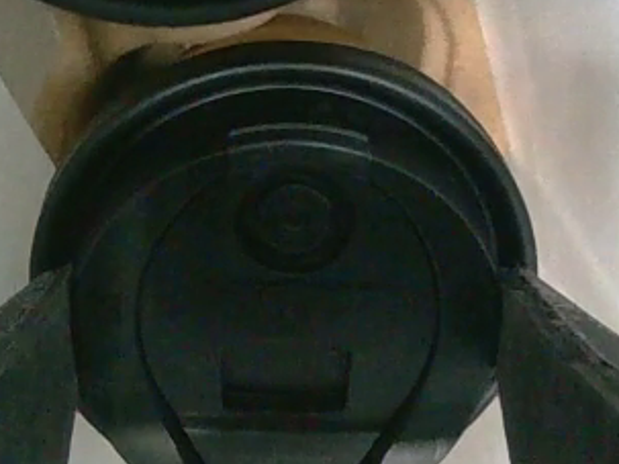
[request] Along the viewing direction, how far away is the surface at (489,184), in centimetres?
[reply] The depth is 14 centimetres.
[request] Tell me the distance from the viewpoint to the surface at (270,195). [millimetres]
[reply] I'd estimate 131 millimetres.
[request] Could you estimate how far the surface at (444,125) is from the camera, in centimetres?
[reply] Estimated at 13 centimetres.
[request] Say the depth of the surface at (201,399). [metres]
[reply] Looks like 0.15 metres.
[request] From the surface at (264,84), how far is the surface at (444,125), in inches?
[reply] ~1 inch
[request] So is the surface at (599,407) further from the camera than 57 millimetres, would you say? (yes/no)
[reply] yes
